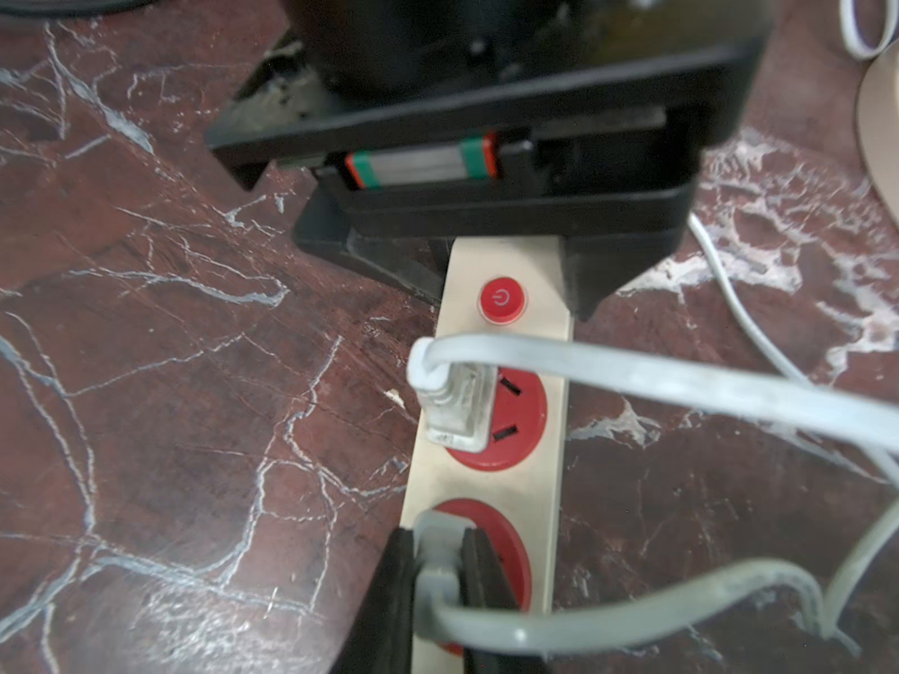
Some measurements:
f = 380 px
Which is nearest the camera out of the red button at <500, 296> and the power strip at <519, 490>?
Answer: The power strip
Looking at the red button at <500, 296>, how wide is it? In cm, please.
Answer: 1.6 centimeters
